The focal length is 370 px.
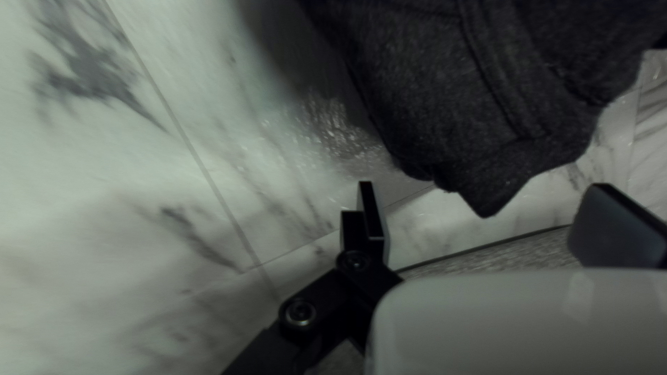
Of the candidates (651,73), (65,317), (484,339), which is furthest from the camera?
(651,73)

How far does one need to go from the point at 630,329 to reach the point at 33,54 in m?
0.228

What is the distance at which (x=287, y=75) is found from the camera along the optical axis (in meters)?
0.198

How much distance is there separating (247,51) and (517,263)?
0.741 feet

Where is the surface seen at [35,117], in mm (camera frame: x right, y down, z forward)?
(-137, -34, 175)

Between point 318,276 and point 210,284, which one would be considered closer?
point 210,284

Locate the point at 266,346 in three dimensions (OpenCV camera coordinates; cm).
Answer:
(-1.4, 3.8, 9.0)

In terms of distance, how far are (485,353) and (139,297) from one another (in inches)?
8.94

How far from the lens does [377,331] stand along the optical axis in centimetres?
7.3

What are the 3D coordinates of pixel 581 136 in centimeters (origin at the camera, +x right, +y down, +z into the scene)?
(11.9, -2.5, 16.8)

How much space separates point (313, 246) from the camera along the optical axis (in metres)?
0.254

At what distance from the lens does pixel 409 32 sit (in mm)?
139

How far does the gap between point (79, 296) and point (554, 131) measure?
0.889 ft

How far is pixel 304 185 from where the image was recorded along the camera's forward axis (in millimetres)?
231

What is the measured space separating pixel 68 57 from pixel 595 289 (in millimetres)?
213

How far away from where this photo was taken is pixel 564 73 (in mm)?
152

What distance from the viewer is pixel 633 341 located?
6.6 cm

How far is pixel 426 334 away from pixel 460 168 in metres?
0.110

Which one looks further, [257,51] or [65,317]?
[65,317]

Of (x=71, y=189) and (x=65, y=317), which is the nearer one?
(x=71, y=189)

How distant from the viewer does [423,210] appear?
0.267 meters

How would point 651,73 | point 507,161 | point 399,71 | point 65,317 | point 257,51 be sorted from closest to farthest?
point 399,71 → point 507,161 → point 257,51 → point 65,317 → point 651,73

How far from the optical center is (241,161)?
212mm
